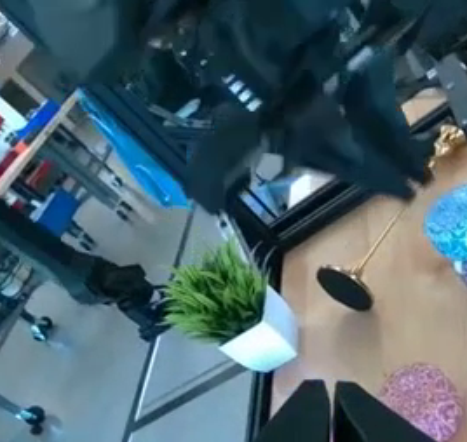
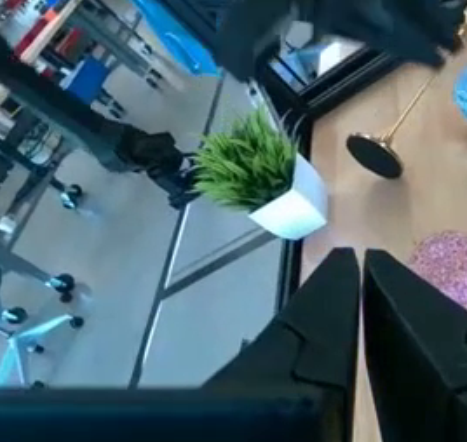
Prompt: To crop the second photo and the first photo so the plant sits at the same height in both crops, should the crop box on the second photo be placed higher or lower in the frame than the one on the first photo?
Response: higher

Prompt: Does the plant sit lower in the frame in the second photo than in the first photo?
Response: no

